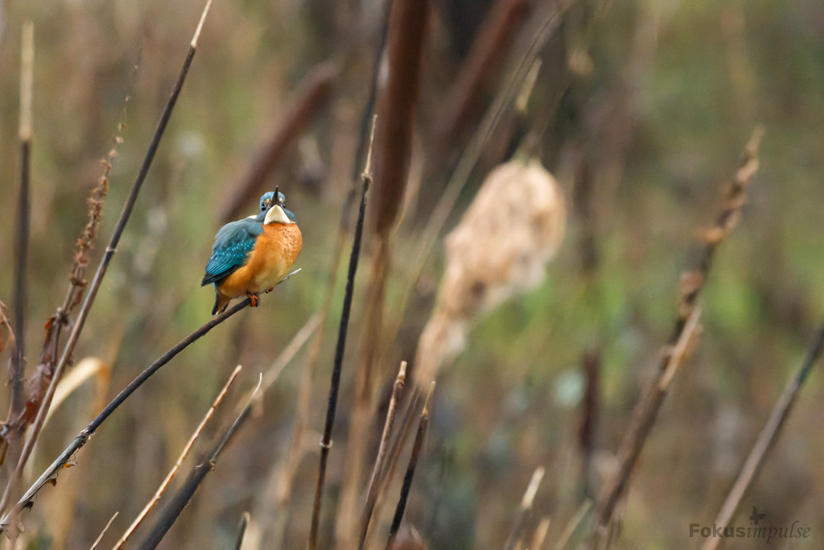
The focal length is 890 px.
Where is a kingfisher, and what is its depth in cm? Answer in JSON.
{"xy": [253, 253], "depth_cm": 83.5}
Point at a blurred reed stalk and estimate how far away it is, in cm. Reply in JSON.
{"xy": [21, 219], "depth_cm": 89.4}
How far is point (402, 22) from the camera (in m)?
1.02
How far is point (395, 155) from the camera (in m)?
1.05
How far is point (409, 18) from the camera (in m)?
1.02
